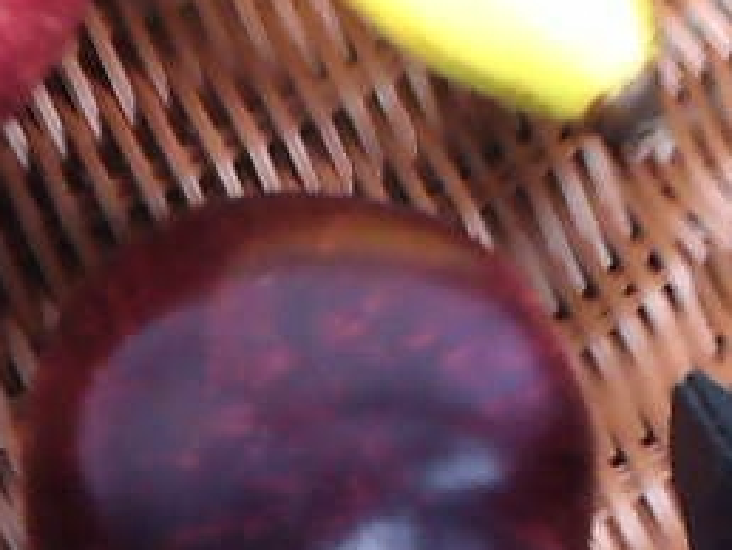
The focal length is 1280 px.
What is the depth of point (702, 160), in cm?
17.5
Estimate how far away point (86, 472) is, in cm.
12.2
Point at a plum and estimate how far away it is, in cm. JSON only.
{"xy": [310, 446], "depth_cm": 11.7}
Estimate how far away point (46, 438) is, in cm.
12.8
